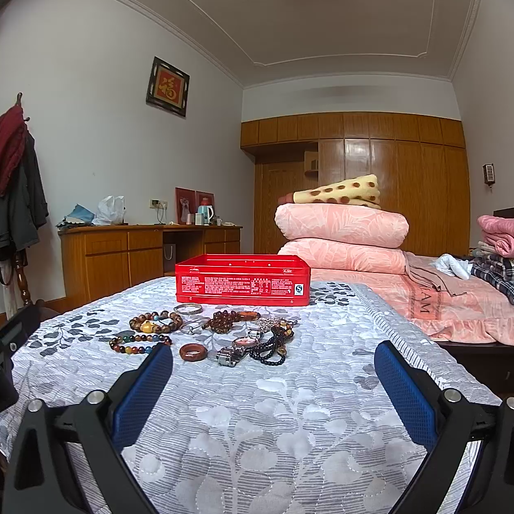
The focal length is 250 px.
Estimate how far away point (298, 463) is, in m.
0.114
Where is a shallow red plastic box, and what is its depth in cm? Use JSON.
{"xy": [213, 279], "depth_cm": 43.0}
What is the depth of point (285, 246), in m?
1.286
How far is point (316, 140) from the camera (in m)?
3.461
